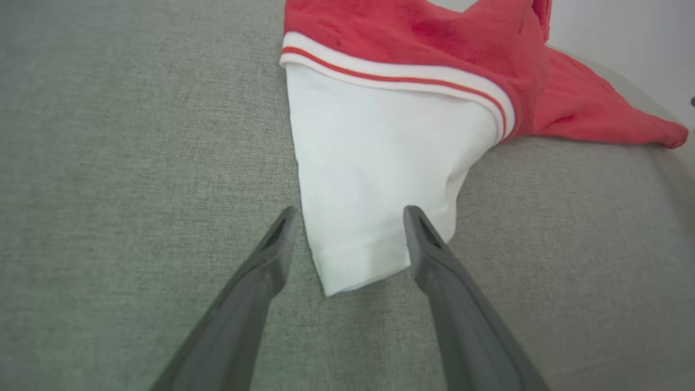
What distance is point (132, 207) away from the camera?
0.098 m

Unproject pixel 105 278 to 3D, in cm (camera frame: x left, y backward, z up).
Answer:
(8.1, -8.6, -3.1)

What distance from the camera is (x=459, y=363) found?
0.198ft

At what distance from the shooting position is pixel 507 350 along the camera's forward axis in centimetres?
5.4

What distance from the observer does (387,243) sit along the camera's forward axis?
109 mm

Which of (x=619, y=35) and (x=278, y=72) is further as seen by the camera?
(x=619, y=35)

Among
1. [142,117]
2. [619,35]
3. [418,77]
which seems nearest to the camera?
[142,117]

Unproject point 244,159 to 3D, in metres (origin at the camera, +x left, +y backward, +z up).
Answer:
(0.045, -0.118, 0.012)

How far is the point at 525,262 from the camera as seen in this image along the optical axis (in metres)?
0.130

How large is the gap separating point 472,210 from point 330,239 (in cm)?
7.7

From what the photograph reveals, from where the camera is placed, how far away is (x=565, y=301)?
0.126 metres

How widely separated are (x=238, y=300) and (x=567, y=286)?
155 millimetres

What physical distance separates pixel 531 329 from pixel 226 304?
12.9cm

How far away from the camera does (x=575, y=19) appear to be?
1.862 feet

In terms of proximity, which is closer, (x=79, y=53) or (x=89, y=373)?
(x=89, y=373)

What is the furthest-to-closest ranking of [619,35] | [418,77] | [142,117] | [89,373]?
[619,35] > [418,77] > [142,117] > [89,373]

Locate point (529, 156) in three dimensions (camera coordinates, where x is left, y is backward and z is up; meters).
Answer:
(-0.118, -0.167, 0.020)

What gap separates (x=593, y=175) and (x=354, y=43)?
0.183 meters

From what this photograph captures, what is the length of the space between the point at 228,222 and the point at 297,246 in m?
0.028

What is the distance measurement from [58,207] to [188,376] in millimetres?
89

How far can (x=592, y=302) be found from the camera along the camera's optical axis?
0.129 m

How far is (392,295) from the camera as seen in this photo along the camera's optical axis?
10.8 centimetres

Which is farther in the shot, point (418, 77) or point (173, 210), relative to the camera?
point (418, 77)
